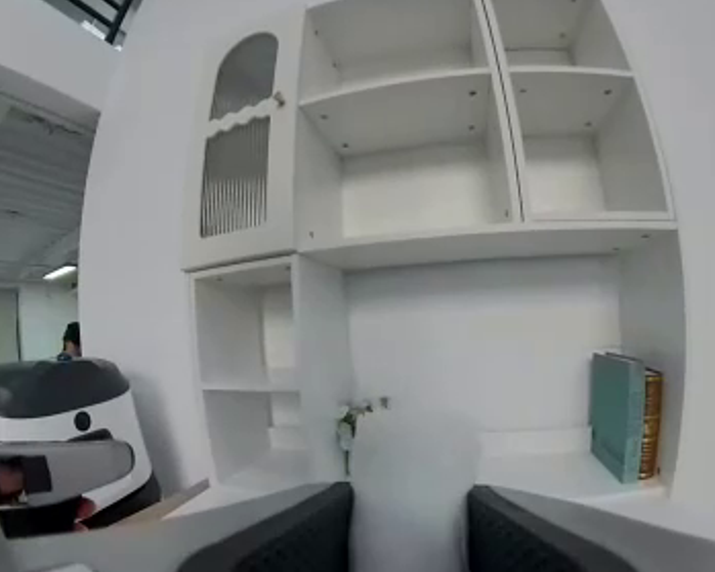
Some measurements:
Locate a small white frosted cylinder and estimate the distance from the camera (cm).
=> <410, 480>, 9 cm
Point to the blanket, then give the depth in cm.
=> not in view
